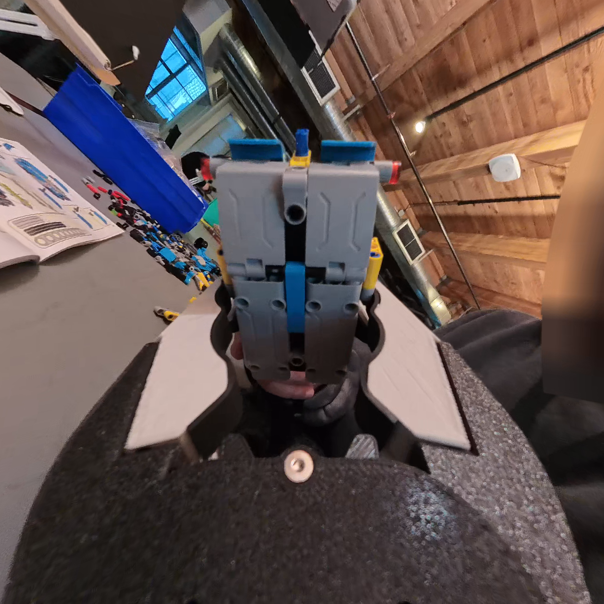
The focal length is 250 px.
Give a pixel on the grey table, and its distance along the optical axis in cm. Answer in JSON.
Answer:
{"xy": [81, 310], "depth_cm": 18.8}

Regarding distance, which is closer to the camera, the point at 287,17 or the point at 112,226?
the point at 112,226

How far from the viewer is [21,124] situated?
33.3cm

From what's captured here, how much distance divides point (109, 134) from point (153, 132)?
0.152 meters

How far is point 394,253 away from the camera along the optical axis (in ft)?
14.869

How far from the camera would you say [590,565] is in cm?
16.5

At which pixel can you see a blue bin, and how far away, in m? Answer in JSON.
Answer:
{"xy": [114, 143], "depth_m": 0.467}

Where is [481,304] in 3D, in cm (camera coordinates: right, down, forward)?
(306.4, 3.5, 432.6)

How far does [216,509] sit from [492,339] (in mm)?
416

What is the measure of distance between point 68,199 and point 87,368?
0.242 meters

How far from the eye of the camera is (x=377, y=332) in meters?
0.100

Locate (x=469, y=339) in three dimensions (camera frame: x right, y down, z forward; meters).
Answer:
(0.256, 0.057, 0.387)

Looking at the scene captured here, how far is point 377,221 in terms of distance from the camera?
424.6 cm

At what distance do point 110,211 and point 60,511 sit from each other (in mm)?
437

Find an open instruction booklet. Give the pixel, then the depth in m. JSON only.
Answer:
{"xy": [49, 212], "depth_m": 0.219}

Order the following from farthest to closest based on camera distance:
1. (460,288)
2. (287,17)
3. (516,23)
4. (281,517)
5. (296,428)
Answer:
(460,288)
(516,23)
(287,17)
(296,428)
(281,517)

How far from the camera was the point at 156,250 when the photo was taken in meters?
0.407

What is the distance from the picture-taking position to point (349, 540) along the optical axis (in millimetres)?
42

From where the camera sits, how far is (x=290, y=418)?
31.2 centimetres

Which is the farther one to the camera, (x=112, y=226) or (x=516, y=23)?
(x=516, y=23)
